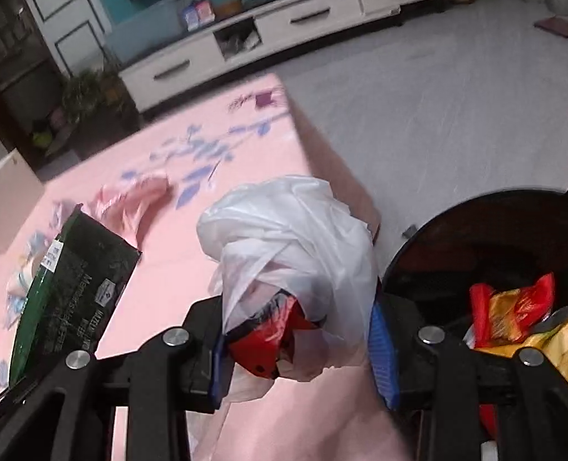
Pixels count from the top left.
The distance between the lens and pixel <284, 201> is 4.0 inches.
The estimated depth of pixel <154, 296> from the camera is 12.0 inches.
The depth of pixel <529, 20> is 51.2 inches.
